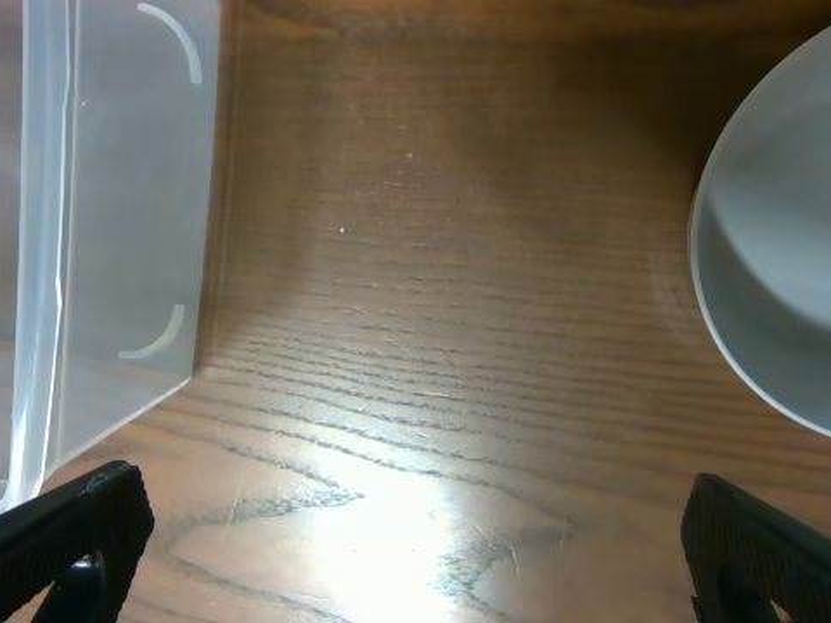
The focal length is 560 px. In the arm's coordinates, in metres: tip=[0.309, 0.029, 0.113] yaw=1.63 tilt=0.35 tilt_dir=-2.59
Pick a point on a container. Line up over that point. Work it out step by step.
Container: pixel (33, 205)
Where the gripper would land: (464, 359)
Gap right in the picture ≈ -0.160 m
Gap up in the picture ≈ 0.059 m
Picture right, in the arm's axes = (cos(yaw), sin(yaw)) = (cos(1.63), sin(1.63)) = (-0.059, 0.998)
Picture up, in the arm's axes = (-sin(yaw), cos(yaw)) = (-0.998, -0.059)
Move = gap right * picture right + gap up * picture up = -0.160 * (-0.059, 0.998) + 0.059 * (-0.998, -0.059) = (-0.049, -0.163) m
New position = tip + move = (0.309, 0.029) + (-0.049, -0.163) = (0.260, -0.134) m
Distance to move = sqrt((-0.049)^2 + (-0.163)^2) = 0.170 m
Already lined up (within 0.02 m)? 0.170 >= 0.02, so no
